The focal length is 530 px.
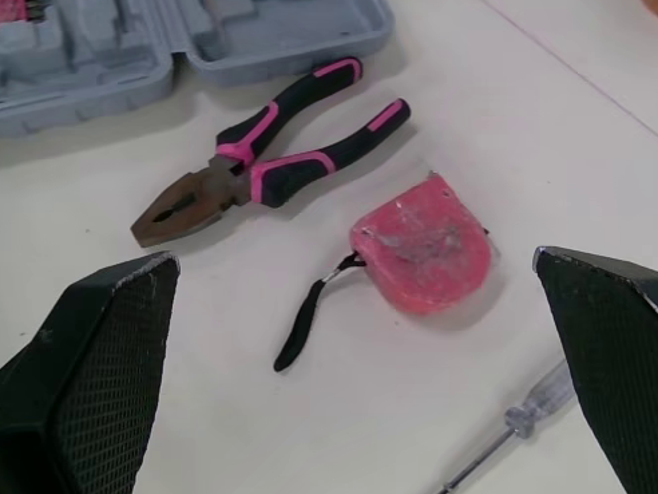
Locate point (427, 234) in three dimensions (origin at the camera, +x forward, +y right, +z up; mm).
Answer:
(246, 46, 6)

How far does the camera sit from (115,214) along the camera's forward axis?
249mm

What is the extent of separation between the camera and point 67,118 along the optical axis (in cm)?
25.9

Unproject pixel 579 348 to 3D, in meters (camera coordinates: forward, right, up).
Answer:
(0.090, 0.042, -0.017)

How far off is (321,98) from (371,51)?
1.76 inches

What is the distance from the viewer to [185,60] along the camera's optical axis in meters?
0.290

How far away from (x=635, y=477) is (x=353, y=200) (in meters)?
0.199

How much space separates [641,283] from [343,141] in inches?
7.96

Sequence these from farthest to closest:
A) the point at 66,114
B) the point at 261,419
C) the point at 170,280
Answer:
the point at 66,114 > the point at 261,419 > the point at 170,280

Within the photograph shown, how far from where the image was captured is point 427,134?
0.286 m

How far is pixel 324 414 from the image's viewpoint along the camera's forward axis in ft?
0.732

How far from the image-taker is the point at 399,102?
0.277 meters

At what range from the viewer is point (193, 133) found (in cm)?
27.1

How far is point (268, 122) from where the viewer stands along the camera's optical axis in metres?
0.265

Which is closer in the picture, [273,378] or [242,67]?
[273,378]

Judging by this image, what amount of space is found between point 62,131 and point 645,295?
269 mm

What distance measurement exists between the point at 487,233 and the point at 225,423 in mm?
152

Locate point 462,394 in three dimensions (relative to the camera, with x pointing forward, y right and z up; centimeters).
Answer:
(23.1, 5.7, -6.4)

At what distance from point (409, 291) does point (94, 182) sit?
16.1 cm

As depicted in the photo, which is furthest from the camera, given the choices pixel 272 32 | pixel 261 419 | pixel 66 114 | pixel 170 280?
pixel 272 32

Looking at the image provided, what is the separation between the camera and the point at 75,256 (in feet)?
0.783

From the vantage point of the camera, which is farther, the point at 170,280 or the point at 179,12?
the point at 179,12

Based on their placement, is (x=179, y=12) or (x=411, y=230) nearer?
(x=411, y=230)
